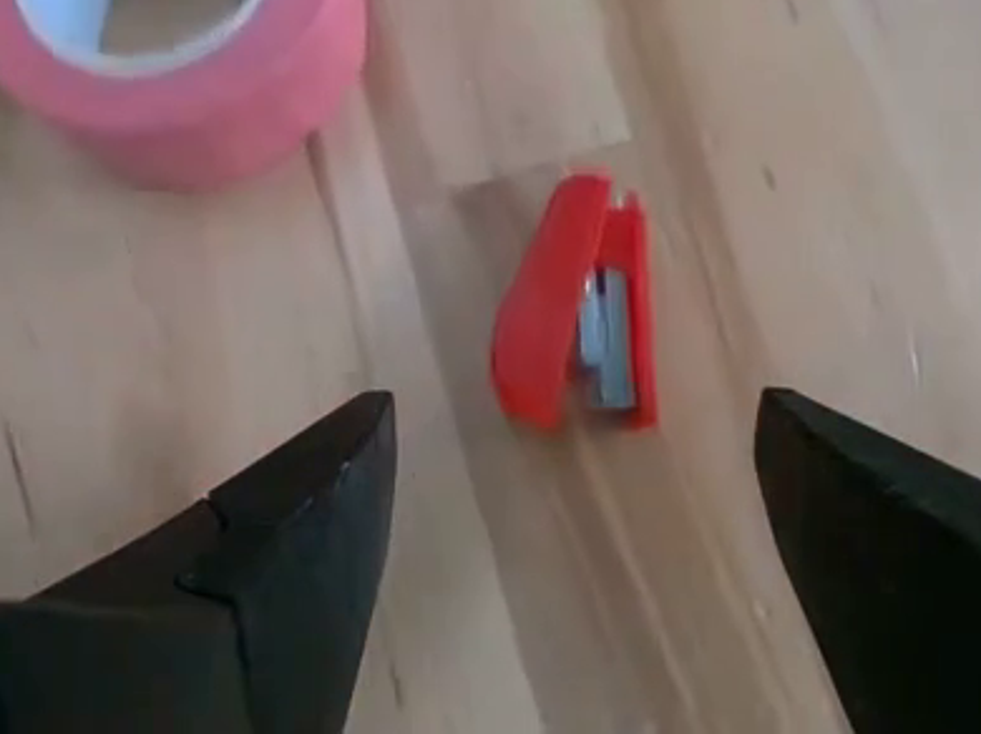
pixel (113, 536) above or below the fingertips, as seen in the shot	below
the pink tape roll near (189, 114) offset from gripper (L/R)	left: 60 millimetres
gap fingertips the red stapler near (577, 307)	25 millimetres
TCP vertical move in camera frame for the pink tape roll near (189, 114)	up
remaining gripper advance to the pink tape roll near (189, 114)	32 millimetres
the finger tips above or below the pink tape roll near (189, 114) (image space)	below
